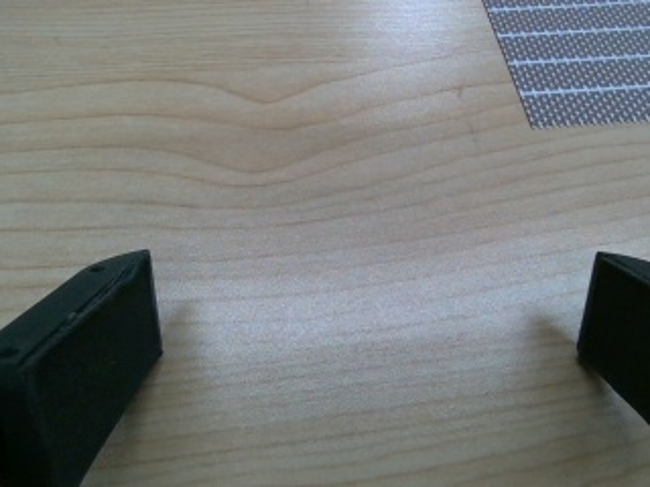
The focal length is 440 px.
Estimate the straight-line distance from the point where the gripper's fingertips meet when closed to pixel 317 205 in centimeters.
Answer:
2.1

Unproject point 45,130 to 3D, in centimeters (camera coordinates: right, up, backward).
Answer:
(-8.0, 3.2, -12.6)

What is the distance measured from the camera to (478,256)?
0.108 m

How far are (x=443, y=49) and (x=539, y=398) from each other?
4.16 inches

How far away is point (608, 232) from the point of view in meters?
0.110

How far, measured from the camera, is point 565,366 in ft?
0.315

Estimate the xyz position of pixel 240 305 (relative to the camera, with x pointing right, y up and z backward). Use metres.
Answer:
(-0.020, -0.014, -0.103)

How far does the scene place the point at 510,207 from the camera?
0.373 ft

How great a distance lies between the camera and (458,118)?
0.127 meters

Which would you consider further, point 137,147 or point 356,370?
point 137,147

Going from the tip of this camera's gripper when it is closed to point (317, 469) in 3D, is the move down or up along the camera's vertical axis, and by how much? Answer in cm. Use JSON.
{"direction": "down", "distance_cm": 3.8}

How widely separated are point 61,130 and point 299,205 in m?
0.073

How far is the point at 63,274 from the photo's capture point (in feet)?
0.352

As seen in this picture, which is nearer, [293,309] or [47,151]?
[293,309]

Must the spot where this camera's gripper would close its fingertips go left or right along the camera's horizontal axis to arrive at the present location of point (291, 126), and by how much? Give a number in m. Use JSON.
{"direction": "left", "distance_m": 0.020}

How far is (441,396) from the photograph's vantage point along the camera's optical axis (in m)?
0.094

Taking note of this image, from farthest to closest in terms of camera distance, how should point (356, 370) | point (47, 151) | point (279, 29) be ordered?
point (279, 29)
point (47, 151)
point (356, 370)

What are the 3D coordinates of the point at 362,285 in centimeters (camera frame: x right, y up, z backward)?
(0.9, -1.0, -10.5)

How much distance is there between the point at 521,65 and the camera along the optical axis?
136 millimetres

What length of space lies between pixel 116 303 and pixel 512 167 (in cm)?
10.2

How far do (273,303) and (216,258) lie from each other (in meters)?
0.019

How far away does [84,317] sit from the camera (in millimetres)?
65

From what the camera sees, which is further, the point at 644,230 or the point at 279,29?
the point at 279,29

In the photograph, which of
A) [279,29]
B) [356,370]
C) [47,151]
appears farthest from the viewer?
[279,29]

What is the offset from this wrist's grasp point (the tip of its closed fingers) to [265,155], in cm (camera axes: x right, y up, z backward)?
(-2.7, 3.2, -0.8)

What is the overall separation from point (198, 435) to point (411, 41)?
0.128m
